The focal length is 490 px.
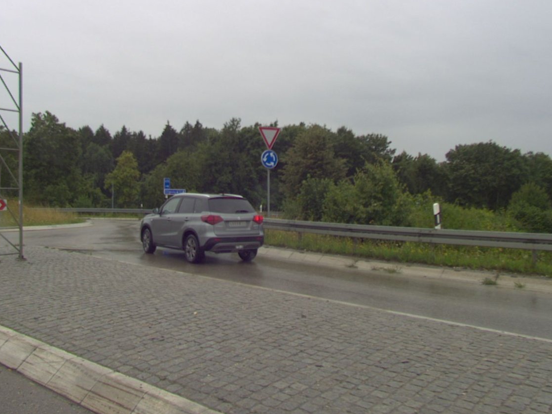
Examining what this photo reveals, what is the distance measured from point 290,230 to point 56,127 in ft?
155

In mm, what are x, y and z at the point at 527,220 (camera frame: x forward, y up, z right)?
(54284, -1318, 25811)

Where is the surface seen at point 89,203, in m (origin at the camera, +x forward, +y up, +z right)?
(49.66, 0.34, -19.54)

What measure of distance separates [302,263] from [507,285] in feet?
17.8

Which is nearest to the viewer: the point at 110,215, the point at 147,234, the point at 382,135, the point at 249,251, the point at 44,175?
the point at 249,251

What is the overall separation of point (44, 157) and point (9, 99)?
47.8 metres

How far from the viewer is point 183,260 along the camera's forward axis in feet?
36.4

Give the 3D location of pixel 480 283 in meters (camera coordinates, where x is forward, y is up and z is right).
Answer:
(10.20, -1.45, 3.97)

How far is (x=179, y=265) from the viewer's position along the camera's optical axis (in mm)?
10241

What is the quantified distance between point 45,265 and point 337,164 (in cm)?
2342

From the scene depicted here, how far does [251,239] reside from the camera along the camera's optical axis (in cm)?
1108

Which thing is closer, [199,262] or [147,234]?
[199,262]

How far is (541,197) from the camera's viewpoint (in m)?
61.1

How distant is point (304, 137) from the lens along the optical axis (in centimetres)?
3122

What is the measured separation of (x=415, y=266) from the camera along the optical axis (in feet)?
35.1

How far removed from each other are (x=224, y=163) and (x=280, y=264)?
162 ft

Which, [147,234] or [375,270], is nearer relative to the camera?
[375,270]

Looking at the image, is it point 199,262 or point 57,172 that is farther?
point 57,172

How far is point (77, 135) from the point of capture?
182ft

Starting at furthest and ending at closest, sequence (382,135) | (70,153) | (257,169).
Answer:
(382,135) > (257,169) > (70,153)

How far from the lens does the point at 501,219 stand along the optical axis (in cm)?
1441

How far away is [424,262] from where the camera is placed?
36.0 feet

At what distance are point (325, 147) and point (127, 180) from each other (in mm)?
30208
